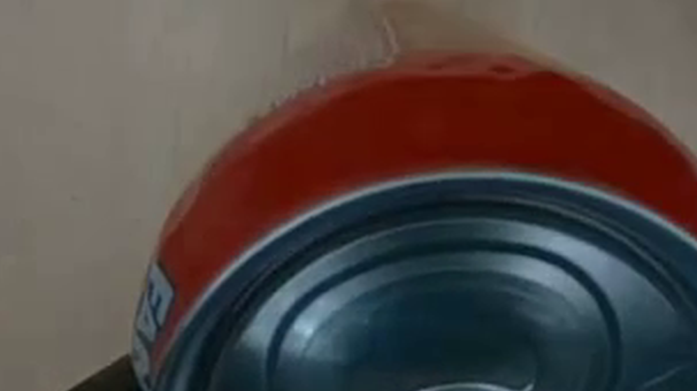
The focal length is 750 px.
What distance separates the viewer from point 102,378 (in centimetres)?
8.5

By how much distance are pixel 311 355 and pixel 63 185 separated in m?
0.119

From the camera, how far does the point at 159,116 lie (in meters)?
0.172

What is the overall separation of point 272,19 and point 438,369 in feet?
0.431

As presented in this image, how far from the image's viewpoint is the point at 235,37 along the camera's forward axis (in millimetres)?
177

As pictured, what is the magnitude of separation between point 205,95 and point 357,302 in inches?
4.71

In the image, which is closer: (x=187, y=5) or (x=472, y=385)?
(x=472, y=385)

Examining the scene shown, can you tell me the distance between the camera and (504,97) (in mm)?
70

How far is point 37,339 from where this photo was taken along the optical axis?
0.527ft

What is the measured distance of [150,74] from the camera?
17.2 cm

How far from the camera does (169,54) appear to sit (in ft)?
0.570

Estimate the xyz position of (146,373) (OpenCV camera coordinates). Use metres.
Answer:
(-0.019, 0.017, 0.069)

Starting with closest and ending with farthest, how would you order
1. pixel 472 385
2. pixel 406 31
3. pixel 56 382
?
pixel 472 385 < pixel 56 382 < pixel 406 31

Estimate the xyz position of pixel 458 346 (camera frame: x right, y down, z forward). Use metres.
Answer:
(0.009, 0.013, 0.064)

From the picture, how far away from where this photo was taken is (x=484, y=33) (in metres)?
0.189

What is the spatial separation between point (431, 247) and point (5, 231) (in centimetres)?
12.9

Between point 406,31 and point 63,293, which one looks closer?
point 63,293

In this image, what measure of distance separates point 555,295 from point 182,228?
3.6 centimetres

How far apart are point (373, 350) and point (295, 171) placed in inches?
0.68

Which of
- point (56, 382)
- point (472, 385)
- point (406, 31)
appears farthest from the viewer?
point (406, 31)

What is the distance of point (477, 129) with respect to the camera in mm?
67

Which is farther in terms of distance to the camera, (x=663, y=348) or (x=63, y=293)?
(x=63, y=293)

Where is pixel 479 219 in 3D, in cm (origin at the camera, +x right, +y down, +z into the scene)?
(1.1, 0.2, 6.3)
